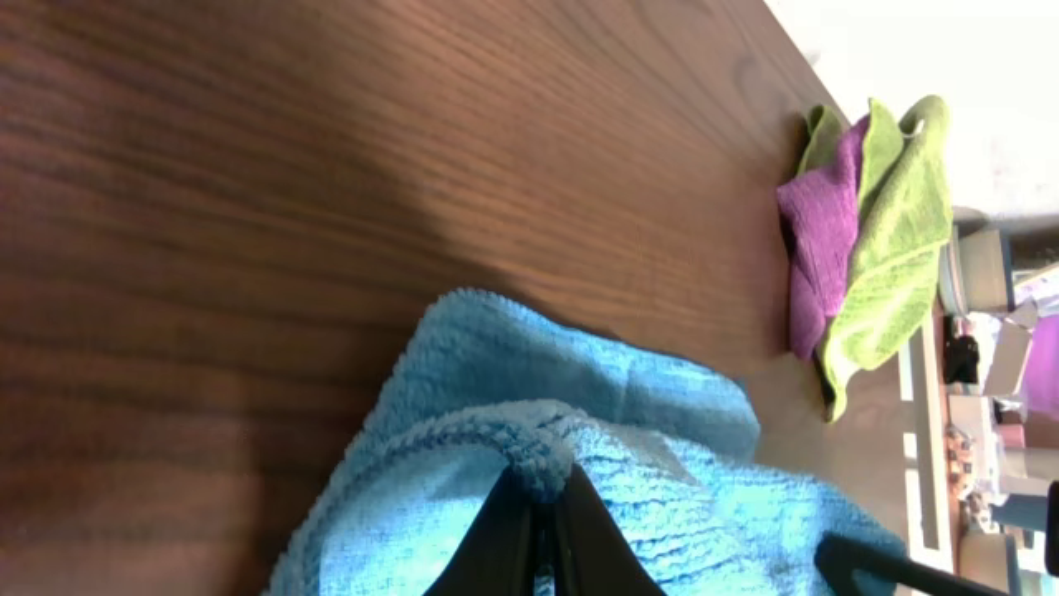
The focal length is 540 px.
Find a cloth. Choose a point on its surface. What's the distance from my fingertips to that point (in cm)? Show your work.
Where the fingertips would meet: at (528, 489), depth ≈ 9.5 cm
Cloth: at (902, 207), depth ≈ 42.8 cm
Forward = object depth − fingertip depth = 42.8 − 9.5 = 33.3 cm
Right of the fingertips ≈ 29.7 cm
Down from the fingertips ≈ -10.7 cm
Total distance = √(forward² + right² + down²) = √(33.3² + 29.7² + (-10.7)²) = 45.9 cm
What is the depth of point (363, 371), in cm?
15.0
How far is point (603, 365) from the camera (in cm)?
22.1
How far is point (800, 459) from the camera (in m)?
0.41
